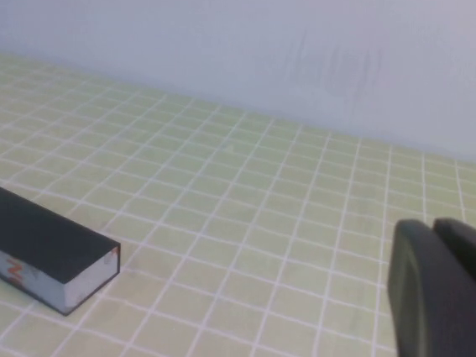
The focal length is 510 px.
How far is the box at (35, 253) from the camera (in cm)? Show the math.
Physical size ≈ 7.5 cm
Edge pixels: (19, 288), (54, 213)
Size in pixels = √((54 − 19)² + (288 − 213)²) = 83 px
Distance = focal length × physical size / size in pixels = 510 × 7.5 / 83 = 46.1 cm
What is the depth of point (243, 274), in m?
0.509
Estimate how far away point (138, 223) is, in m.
0.552
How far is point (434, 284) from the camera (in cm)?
6.9
